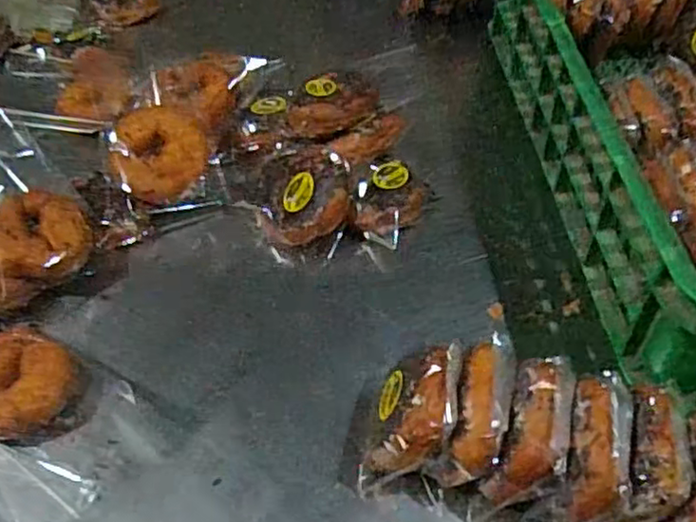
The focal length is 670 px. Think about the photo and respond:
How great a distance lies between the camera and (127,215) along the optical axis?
0.656 meters

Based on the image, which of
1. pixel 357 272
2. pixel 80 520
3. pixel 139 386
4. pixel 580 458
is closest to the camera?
pixel 580 458

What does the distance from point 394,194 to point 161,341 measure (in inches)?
10.45

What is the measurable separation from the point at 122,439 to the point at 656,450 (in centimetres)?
38.3

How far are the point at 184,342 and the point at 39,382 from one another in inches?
4.81

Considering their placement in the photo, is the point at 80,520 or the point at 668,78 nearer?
the point at 80,520

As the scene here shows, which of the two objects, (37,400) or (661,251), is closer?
(661,251)

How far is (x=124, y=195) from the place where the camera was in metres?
0.653

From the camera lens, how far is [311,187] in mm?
647

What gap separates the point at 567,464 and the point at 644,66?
455mm

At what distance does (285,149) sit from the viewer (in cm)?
67.2

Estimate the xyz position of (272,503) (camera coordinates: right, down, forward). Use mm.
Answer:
(-56, 180, 495)

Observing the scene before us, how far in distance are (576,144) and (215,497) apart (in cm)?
44.1

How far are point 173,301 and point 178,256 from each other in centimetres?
5.1

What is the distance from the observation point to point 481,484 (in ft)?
1.555

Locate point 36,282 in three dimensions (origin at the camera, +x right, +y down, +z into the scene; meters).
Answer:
(-0.274, 0.019, 0.580)

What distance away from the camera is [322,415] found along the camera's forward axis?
0.542 meters

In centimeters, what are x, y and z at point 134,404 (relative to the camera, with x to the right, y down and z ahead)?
(-17.4, 11.7, 53.8)

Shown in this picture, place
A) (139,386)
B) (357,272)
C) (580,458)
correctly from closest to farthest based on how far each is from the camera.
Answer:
(580,458)
(139,386)
(357,272)

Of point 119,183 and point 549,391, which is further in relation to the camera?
point 119,183

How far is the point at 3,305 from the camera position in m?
0.556

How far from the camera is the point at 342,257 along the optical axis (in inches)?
24.96

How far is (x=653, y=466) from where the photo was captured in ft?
1.407
